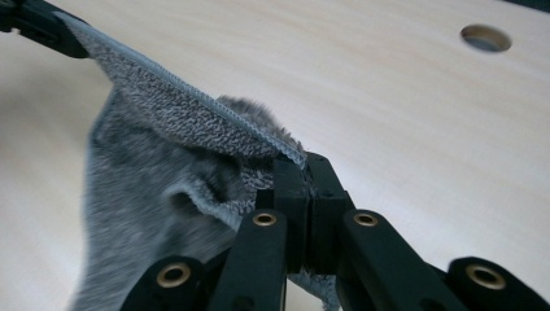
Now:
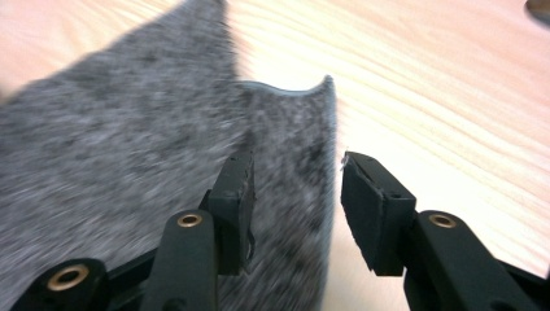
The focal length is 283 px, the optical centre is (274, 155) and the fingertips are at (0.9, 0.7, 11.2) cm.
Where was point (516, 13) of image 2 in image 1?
[454, 39]
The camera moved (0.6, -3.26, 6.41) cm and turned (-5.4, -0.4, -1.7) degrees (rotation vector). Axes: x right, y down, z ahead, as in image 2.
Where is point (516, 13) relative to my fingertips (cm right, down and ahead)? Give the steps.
In image 1: (454, 39)
Lens distortion: small
With the camera's turn undone = (454, 39) rotated by (5.4, 0.4, 1.7) degrees = (469, 12)
Disparity in x = 469 - 516 = -47 px
Pixels from centre = 469 - 274 = 195 px
Depth = (focal length · move right - pixels from centre · move ahead) / disparity = (283 · 0.6 - 195 · 6.41) / (-47) = (169.8 - 1249.95) / (-47) = -1080.15 / (-47) = 23.0 cm
Right of the camera ≈ 19.9 cm
Down from the camera ≈ -11.6 cm
Offset = (right, down, depth) - fingertips = (19.9, -11.6, 23.0) - (0.9, 0.7, 11.2) = (19.0, -12.3, 11.8) cm
Between the fingers? no
